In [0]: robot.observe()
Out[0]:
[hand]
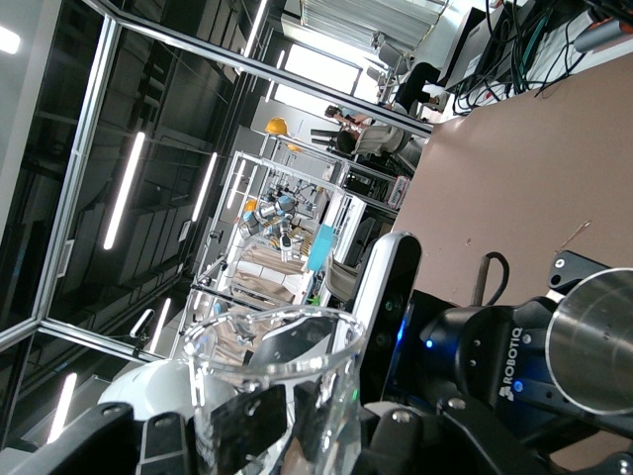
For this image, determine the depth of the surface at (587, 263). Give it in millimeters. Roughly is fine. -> around 192 millimeters
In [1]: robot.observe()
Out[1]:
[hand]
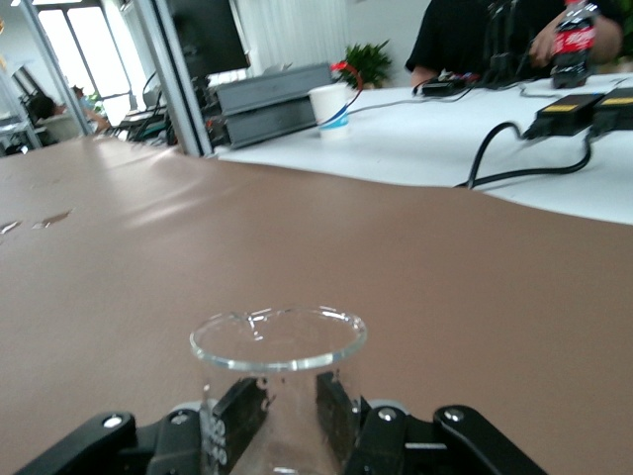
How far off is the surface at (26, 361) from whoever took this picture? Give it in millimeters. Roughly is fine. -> around 233 millimeters
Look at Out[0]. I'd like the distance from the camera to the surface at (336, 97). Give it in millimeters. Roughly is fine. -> around 1306 millimeters
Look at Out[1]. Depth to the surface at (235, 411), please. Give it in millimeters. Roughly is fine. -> around 107 millimeters
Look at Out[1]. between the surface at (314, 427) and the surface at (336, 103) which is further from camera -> the surface at (336, 103)
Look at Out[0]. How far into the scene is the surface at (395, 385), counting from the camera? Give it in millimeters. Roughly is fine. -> around 244 millimeters
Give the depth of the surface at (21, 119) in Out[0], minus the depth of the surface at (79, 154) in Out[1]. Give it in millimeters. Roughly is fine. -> 1162 millimeters
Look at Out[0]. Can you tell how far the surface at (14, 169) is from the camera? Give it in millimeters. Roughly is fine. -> around 2315 millimeters
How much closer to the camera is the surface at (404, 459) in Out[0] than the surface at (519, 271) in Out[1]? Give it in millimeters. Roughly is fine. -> 132 millimeters
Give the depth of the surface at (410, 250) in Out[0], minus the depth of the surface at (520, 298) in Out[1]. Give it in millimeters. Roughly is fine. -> 45 millimeters
